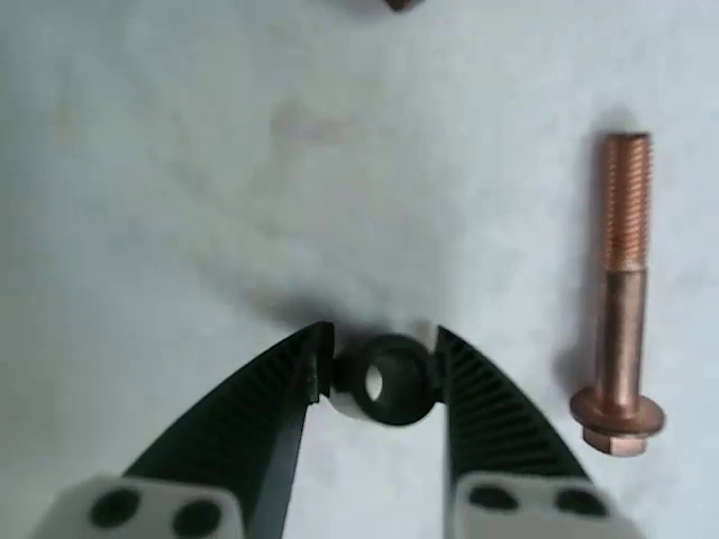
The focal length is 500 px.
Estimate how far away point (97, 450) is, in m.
0.139
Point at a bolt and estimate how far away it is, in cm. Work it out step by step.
Pixel: (620, 304)
Opposite edges: (604, 138), (619, 456)
Apparent size = √((619 − 604)² + (456 − 138)²) = 318 px
True size ≈ 7.2 cm
Distance from the camera = focal length × true size ÷ apparent size = 500 × 7.2 ÷ 318 = 11.3 cm
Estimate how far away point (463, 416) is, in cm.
9.8
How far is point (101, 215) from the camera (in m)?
0.117
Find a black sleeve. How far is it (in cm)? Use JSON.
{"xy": [390, 383], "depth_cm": 12.8}
